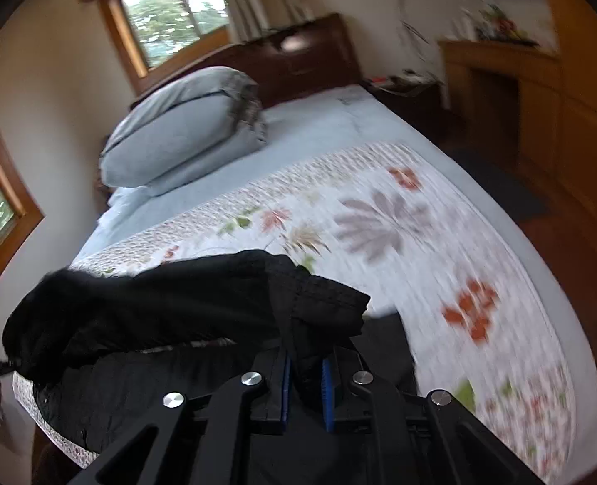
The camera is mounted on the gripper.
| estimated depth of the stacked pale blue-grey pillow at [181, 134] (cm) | 87 |
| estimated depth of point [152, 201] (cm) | 107 |
